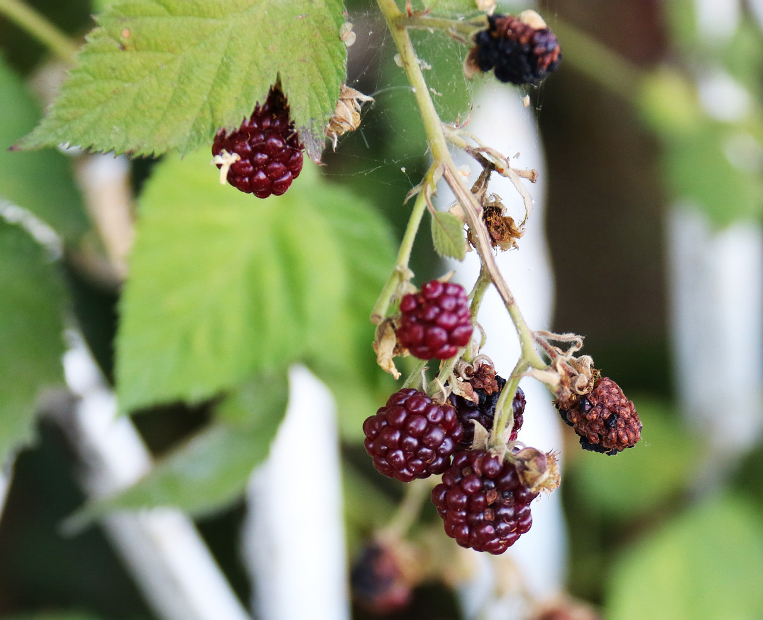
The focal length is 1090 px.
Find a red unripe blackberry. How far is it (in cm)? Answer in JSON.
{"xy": [263, 149], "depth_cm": 19.0}
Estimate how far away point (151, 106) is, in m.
0.185
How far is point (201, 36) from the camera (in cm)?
18.9
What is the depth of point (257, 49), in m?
0.187
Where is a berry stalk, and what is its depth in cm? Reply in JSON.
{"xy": [404, 247], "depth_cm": 18.4}
